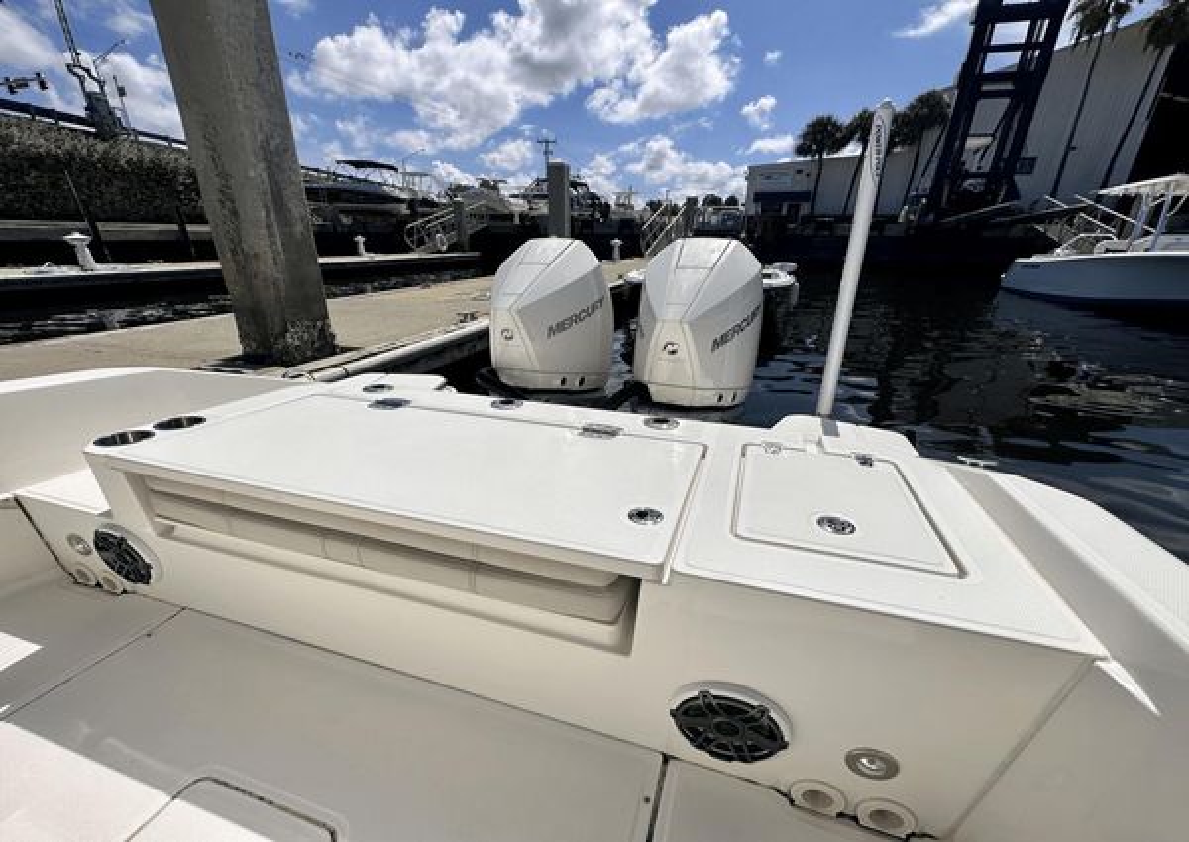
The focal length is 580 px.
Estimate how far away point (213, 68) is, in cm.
262.8
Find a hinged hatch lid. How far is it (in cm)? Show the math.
Position in the image: (444, 472)
Opposite edges: (106, 454), (682, 502)
Span in the image = sqrt((682 - 106)^2 + (502 - 454)^2) = 578 px
Physical span ≈ 117.6 cm
Depth = focal length * physical span / span in the image = 580 * 117.6 / 578 = 118.0 cm
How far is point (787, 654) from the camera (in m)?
0.935
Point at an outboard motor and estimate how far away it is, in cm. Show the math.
Position in the image: (700, 323)
Opposite edges: (688, 405), (712, 238)
Span in the image = sqrt((712 - 688)^2 + (405 - 238)^2) = 169 px
Physical span ≈ 72.0 cm
Depth = focal length * physical span / span in the image = 580 * 72.0 / 169 = 247.1 cm
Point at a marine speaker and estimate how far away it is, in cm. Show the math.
Position in the image: (730, 726)
Opposite edges: (670, 710), (787, 743)
Span in the image = sqrt((787 - 670)^2 + (743 - 710)^2) = 122 px
Physical span ≈ 21.8 cm
Depth = focal length * physical span / span in the image = 580 * 21.8 / 122 = 103.6 cm
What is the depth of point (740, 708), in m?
0.999
